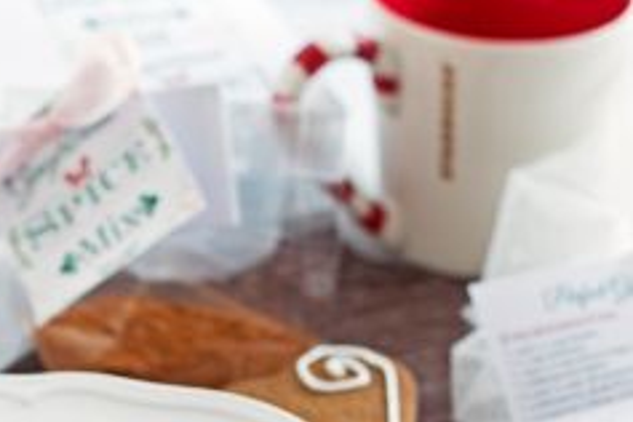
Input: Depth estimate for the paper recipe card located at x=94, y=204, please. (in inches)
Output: 34.9 in
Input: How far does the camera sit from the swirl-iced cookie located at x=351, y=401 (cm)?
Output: 84.0 cm
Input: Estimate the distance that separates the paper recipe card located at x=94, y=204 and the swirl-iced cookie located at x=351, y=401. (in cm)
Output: 10.7 cm
